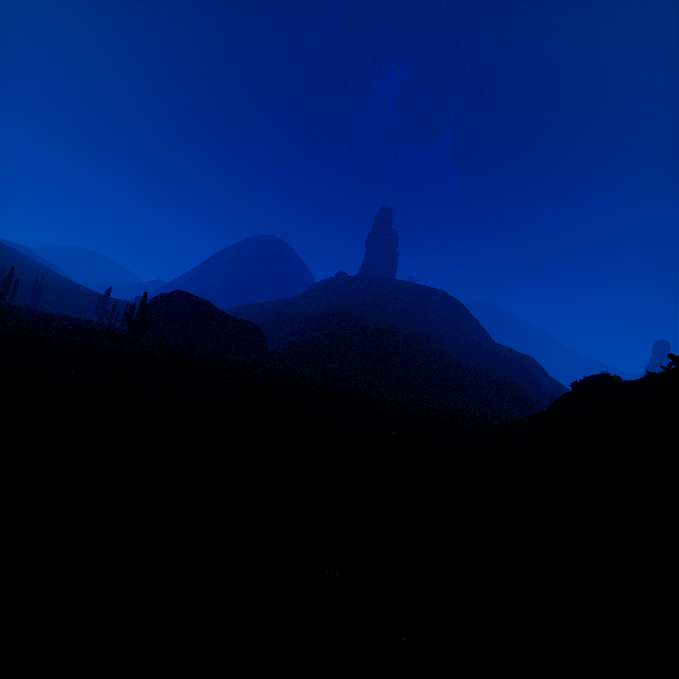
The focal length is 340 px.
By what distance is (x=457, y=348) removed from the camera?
57094mm

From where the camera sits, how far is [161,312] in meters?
29.1

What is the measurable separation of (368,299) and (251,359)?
1714 inches

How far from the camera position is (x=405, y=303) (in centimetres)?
6950

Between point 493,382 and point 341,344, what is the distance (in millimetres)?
17922

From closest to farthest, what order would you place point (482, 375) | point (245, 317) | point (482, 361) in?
point (482, 375) → point (482, 361) → point (245, 317)

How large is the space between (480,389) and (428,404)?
54.0 feet

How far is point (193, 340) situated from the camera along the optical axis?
1118 inches

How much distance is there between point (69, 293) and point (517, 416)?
7173 centimetres

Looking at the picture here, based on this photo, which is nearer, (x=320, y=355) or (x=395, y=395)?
(x=395, y=395)

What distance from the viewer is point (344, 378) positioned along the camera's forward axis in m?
22.8

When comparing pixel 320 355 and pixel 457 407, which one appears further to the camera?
pixel 320 355

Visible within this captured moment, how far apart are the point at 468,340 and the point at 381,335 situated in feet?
99.5

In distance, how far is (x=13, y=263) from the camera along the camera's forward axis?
65438 millimetres

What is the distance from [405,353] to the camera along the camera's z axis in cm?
3569

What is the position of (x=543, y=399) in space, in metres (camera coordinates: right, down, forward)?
(29.06, 8.53, 48.31)

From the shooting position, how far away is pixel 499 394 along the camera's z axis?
121ft

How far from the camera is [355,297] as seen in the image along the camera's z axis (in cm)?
6744

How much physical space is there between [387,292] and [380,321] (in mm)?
21884

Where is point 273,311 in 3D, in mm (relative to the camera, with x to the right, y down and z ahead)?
(-12988, -5507, 66500)

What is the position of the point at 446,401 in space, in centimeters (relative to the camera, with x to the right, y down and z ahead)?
(890, 518, 2834)

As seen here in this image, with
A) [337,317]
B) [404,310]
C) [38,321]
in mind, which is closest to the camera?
[38,321]

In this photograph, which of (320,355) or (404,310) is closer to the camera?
(320,355)
